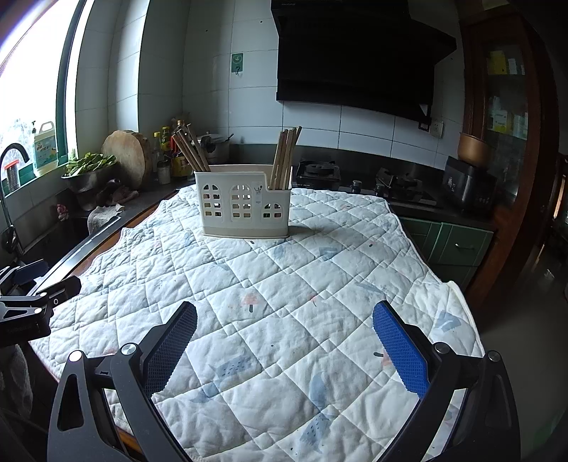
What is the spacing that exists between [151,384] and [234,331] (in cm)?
21.3

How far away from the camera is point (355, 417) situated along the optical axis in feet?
0.532

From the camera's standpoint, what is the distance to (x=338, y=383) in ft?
0.655

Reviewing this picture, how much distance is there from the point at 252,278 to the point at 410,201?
30.96 inches

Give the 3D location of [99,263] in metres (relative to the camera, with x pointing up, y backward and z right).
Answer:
(-0.047, -0.350, -0.400)

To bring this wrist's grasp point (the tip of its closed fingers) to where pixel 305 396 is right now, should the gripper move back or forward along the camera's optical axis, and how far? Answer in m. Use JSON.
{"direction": "forward", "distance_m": 0.058}

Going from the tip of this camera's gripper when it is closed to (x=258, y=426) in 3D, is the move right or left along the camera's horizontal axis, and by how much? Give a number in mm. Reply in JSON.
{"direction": "left", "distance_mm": 24}

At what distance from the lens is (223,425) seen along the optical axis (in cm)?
15.2

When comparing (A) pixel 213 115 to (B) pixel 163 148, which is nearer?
(B) pixel 163 148

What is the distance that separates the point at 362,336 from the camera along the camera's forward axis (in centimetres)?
25.6

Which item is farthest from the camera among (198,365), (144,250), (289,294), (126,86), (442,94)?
(442,94)

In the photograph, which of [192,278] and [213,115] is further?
[213,115]

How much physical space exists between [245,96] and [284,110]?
252mm

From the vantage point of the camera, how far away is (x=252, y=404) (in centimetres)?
17.7

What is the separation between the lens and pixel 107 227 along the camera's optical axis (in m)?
0.529

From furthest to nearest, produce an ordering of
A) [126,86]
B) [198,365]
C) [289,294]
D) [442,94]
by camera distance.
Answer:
1. [442,94]
2. [126,86]
3. [289,294]
4. [198,365]

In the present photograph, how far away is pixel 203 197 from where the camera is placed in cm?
41.8

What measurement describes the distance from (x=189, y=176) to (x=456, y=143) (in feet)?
5.272

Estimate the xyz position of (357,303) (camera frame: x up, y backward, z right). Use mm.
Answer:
(-92, -308, 113)

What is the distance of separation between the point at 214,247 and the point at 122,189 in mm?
691

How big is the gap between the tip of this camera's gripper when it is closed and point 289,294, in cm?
20.0

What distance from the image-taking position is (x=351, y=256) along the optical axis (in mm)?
416

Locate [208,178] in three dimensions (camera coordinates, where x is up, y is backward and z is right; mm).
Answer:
(123, -395, -143)

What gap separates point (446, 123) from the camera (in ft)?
3.064

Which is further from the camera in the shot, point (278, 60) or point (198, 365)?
point (278, 60)

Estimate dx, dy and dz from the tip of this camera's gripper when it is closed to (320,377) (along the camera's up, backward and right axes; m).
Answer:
(-0.113, -0.077, 0.040)

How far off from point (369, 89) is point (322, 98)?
0.263 meters
